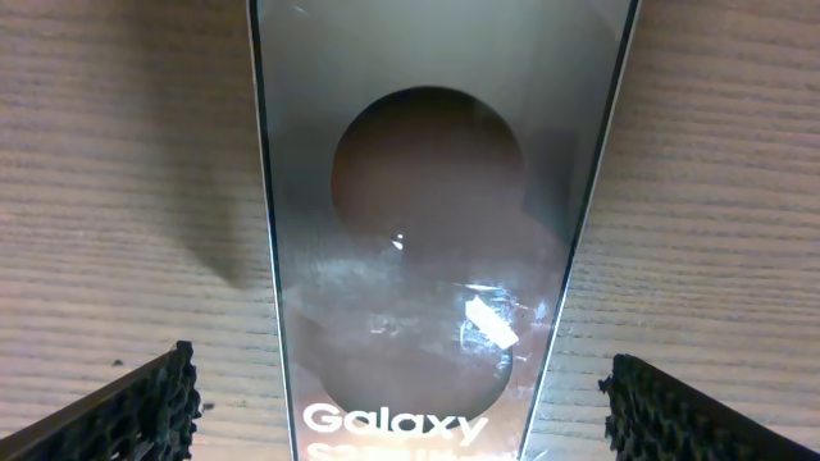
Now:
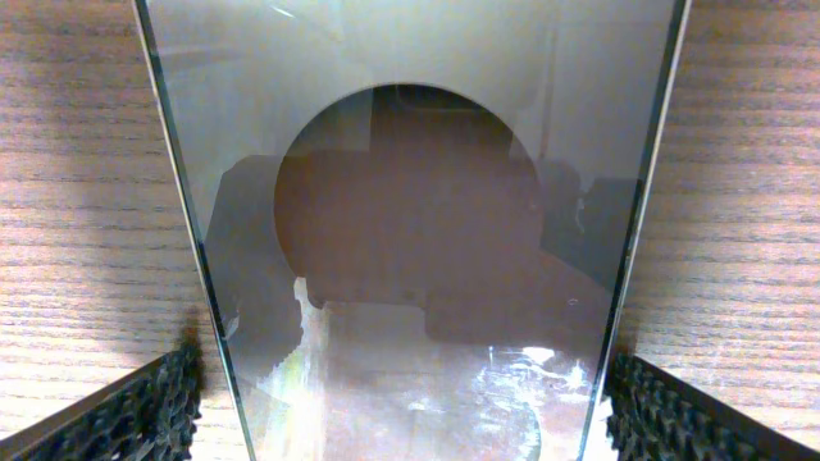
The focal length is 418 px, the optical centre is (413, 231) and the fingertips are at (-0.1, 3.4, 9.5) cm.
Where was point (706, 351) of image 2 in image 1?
[637, 299]
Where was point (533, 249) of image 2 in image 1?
[515, 211]
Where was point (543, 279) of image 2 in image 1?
[521, 234]
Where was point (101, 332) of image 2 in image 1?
[167, 230]
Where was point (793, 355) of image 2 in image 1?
[698, 304]
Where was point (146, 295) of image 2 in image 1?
[211, 204]
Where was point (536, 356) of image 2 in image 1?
[513, 292]
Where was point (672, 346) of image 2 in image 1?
[612, 294]
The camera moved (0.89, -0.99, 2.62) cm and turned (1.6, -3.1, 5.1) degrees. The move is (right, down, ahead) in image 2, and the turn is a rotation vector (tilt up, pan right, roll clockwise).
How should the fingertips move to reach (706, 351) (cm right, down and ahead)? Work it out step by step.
In image 1: (637, 299)
Lens distortion: small
With the camera's turn undone = (637, 299) rotated by (-1.6, 3.1, -5.1) degrees = (674, 291)
Shift in y = 291 - 351 = -60 px
Pixels from centre = 291 - 231 = 60 px
Depth = (focal length × move down - pixels from centre × move ahead) / shift = (418 × (-0.99) - 60 × 2.62) / (-60) = (-413.82 - 157.2) / (-60) = -571.02 / (-60) = 9.5 cm
Right of the camera = (x - centre x) × depth / focal length = (706 - 413) × 9.5 / 418 = 6.7 cm
Down from the camera = (y - centre y) × depth / focal length = (351 - 231) × 9.5 / 418 = 2.7 cm
Offset = (right, down, depth) - fingertips = (6.7, 2.7, 9.5) - (-0.1, 3.4, 9.5) = (6.8, -0.7, 0.0) cm
Between the fingers? no
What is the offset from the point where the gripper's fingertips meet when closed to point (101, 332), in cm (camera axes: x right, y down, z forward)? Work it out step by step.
In image 1: (167, 230)
Lens distortion: small
With the camera's turn undone = (167, 230) rotated by (-1.6, 3.1, -5.1) degrees = (198, 262)
Shift in x = 198 - 101 = 97 px
Pixels from centre = 198 - 413 = -215 px
Depth = (focal length × move right - pixels from centre × move ahead) / shift = (418 × 0.89 - (-215) × 2.62) / 97 = (372.02 - (-563.3)) / 97 = 935.32 / 97 = 9.6 cm
Right of the camera = (x - centre x) × depth / focal length = (101 - 413) × 9.6 / 418 = -7.2 cm
Down from the camera = (y - centre y) × depth / focal length = (332 - 231) × 9.6 / 418 = 2.3 cm
Offset = (right, down, depth) - fingertips = (-7.2, 2.3, 9.6) - (-0.1, 3.4, 9.5) = (-7.1, -1.1, 0.1) cm
Between the fingers? no
